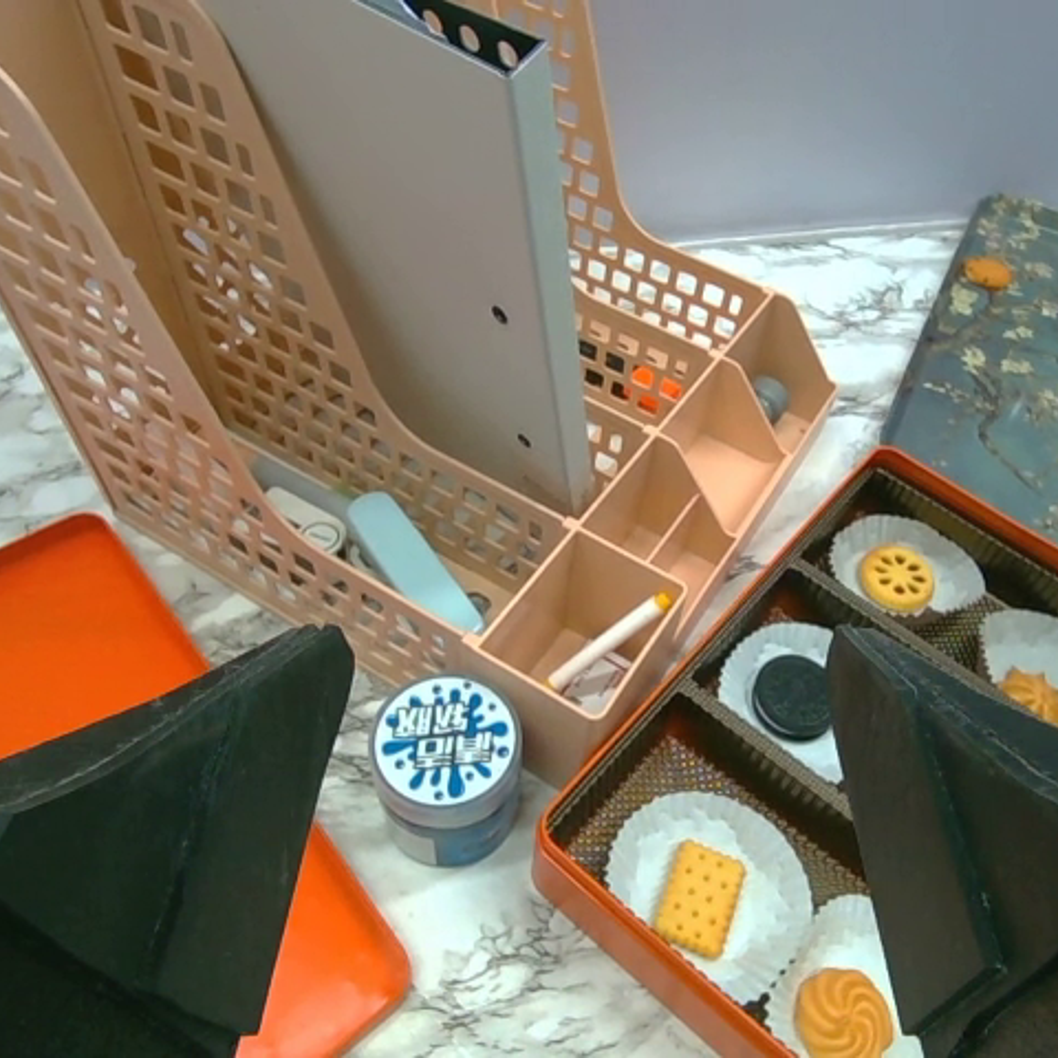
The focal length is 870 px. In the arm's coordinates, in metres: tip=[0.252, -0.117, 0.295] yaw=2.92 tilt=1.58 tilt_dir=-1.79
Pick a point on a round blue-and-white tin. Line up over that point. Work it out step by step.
Round blue-and-white tin: pixel (446, 743)
Going straight down, the gripper lands at: (525, 1012)
Error right in the image ~ -0.041 m
Error up in the image ~ 0.088 m
Image right, in the arm's axes = (cos(yaw), sin(yaw)) = (cos(2.92), sin(2.92)) = (-0.976, 0.220)
Image up, in the arm's axes = (-sin(yaw), cos(yaw)) = (-0.220, -0.976)
Move = error right * image right + error up * image up = -0.041 * (-0.976, 0.220) + 0.088 * (-0.220, -0.976) = (0.021, -0.095) m
New position = tip + move = (0.252, -0.117) + (0.021, -0.095) = (0.273, -0.212) m
Distance to move = sqrt(0.021**2 + (-0.095)**2) = 0.097 m
Lined up already (within 0.02 m)? 0.097 >= 0.02, so no
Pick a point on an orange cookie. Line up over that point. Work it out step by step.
Orange cookie: pixel (1028, 688)
Going straight down, the gripper lands at: (525, 1012)
Error right in the image ~ 0.270 m
Error up in the image ~ 0.165 m
Image right, in the arm's axes = (cos(yaw), sin(yaw)) = (cos(2.92), sin(2.92)) = (-0.976, 0.220)
Image up, in the arm's axes = (-sin(yaw), cos(yaw)) = (-0.220, -0.976)
Move = error right * image right + error up * image up = 0.270 * (-0.976, 0.220) + 0.165 * (-0.220, -0.976) = (-0.300, -0.102) m
New position = tip + move = (0.252, -0.117) + (-0.300, -0.102) = (-0.048, -0.219) m
Distance to move = sqrt((-0.300)**2 + (-0.102)**2) = 0.317 m
Lined up already (within 0.02 m)? 0.317 >= 0.02, so no
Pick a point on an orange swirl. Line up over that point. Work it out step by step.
Orange swirl: pixel (843, 1012)
Going straight down, the gripper lands at: (525, 1012)
Error right in the image ~ 0.134 m
Error up in the image ~ 0.000 m
Image right, in the arm's axes = (cos(yaw), sin(yaw)) = (cos(2.92), sin(2.92)) = (-0.976, 0.220)
Image up, in the arm's axes = (-sin(yaw), cos(yaw)) = (-0.220, -0.976)
Move = error right * image right + error up * image up = 0.134 * (-0.976, 0.220) + 0.000 * (-0.220, -0.976) = (-0.131, 0.029) m
New position = tip + move = (0.252, -0.117) + (-0.131, 0.029) = (0.121, -0.088) m
Distance to move = sqrt((-0.131)**2 + 0.029**2) = 0.134 m
Lined up already (within 0.02 m)? 0.134 >= 0.02, so no
